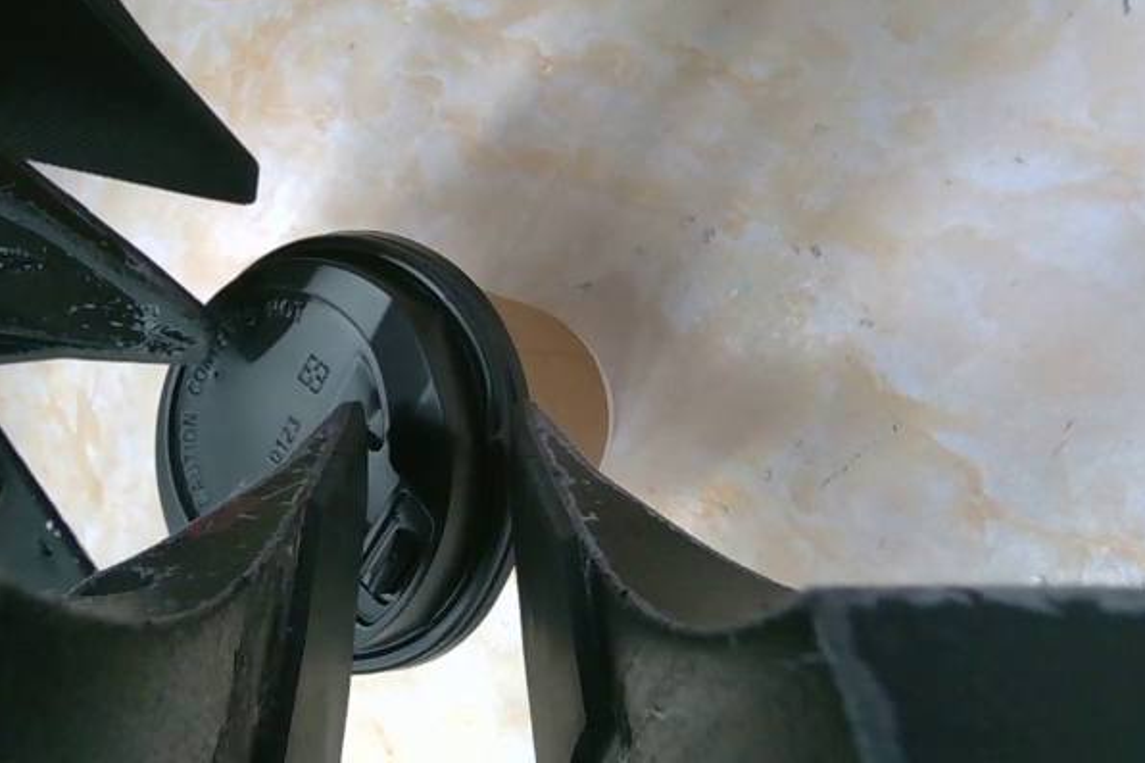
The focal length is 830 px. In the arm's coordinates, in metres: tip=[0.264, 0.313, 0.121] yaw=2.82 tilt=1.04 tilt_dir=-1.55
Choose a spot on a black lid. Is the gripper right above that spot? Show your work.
Black lid: at (350, 321)
Spot straight below the gripper: (439, 421)
Error right in the picture ≈ -0.018 m
Error up in the picture ≈ 0.018 m
Picture right, in the arm's axes = (cos(yaw), sin(yaw)) = (cos(2.82), sin(2.82)) = (-0.949, 0.316)
Picture up, in the arm's axes = (-sin(yaw), cos(yaw)) = (-0.316, -0.949)
Move = error right × picture right + error up × picture up = -0.018 × (-0.949, 0.316) + 0.018 × (-0.316, -0.949) = (0.011, -0.023) m
Target = tip + move = (0.264, 0.313) + (0.011, -0.023) = (0.275, 0.290) m
Length of the move = √(0.011² + (-0.023)²) = 0.025 m
Lined up (within 0.02 m)? 0.025 ≥ 0.02, so no
